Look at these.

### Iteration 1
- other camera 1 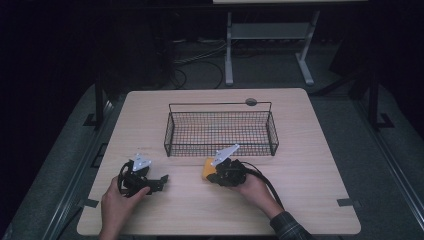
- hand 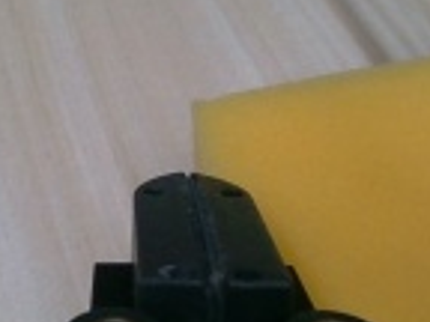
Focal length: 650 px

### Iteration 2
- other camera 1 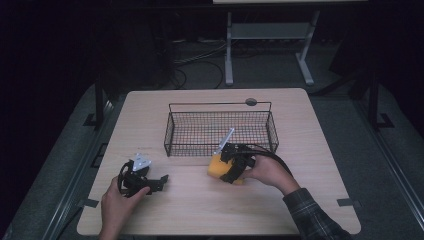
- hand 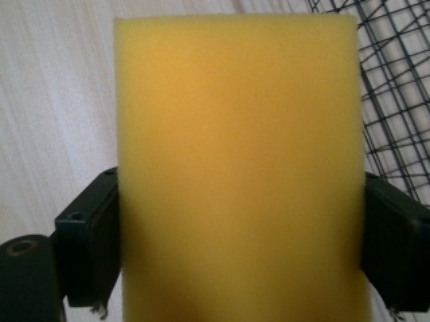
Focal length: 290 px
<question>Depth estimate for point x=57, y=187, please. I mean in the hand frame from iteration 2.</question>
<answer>Around 14.5 cm</answer>
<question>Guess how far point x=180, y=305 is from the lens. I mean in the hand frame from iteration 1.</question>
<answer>Around 7.5 cm</answer>

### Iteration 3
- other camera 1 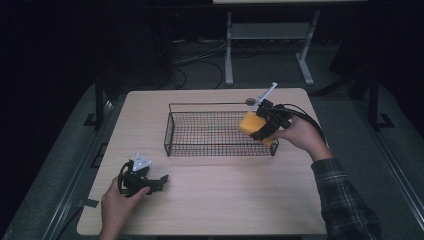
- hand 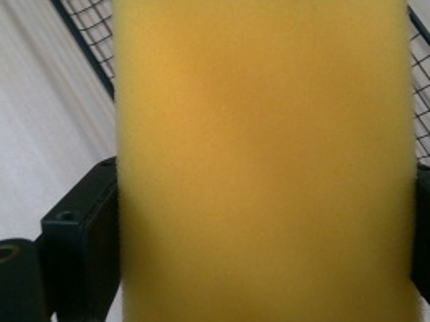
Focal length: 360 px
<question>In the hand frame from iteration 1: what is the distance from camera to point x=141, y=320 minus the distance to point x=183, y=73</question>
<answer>Around -8.6 cm</answer>
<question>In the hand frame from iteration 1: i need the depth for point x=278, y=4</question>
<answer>Around 16.7 cm</answer>
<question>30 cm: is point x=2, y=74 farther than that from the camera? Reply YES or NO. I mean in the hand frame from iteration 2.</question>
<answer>NO</answer>
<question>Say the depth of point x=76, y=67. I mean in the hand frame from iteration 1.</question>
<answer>Around 15.7 cm</answer>
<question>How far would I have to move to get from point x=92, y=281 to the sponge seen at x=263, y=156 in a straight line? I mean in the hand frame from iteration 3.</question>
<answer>Around 4.1 cm</answer>
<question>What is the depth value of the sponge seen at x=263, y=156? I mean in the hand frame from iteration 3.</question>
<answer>Around 7.2 cm</answer>
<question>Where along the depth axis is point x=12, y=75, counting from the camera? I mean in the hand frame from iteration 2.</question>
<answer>Around 14.9 cm</answer>
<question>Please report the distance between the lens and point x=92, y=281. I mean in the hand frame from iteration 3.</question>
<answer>Around 6.9 cm</answer>
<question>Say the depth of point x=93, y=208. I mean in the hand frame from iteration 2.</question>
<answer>Around 6.9 cm</answer>
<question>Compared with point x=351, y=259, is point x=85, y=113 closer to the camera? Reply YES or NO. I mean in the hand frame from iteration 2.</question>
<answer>NO</answer>
